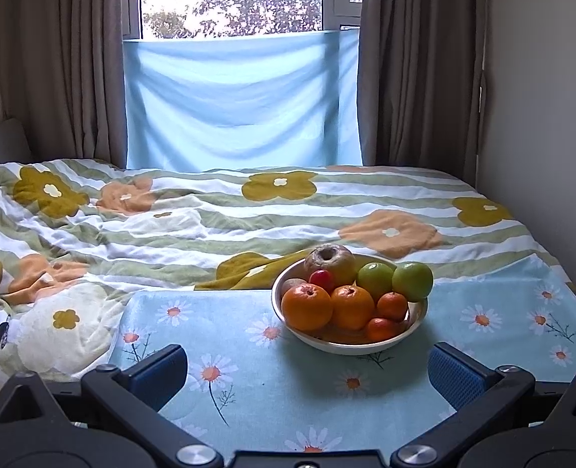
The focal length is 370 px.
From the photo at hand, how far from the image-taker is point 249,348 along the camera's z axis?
43.1 centimetres

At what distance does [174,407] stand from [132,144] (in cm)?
161.8

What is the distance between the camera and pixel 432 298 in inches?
19.69

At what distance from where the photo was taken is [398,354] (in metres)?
0.410

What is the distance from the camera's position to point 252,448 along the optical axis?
309 millimetres

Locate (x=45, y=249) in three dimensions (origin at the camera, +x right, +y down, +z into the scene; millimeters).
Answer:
(-751, 33, 982)

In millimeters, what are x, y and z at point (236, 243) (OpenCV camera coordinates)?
(-140, 26, 1020)

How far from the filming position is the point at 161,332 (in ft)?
1.496

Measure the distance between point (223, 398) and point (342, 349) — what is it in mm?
138

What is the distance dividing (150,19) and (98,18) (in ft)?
0.914

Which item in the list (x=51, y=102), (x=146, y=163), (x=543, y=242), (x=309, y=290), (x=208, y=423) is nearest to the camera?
(x=208, y=423)

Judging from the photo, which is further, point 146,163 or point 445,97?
point 146,163

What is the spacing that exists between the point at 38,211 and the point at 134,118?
755mm

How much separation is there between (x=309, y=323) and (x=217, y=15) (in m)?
1.586

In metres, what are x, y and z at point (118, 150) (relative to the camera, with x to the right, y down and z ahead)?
(-0.813, -0.411, 1.642)

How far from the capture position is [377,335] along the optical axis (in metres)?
0.401

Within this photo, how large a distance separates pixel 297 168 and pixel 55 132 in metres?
1.133

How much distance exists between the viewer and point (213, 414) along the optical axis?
1.137 feet

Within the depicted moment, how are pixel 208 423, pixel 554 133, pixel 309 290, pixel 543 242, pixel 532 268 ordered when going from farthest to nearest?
pixel 543 242, pixel 554 133, pixel 532 268, pixel 309 290, pixel 208 423

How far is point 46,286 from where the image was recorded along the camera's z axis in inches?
33.28

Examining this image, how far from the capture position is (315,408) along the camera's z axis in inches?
13.78

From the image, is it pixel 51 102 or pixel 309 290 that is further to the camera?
pixel 51 102

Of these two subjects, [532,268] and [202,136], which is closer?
[532,268]
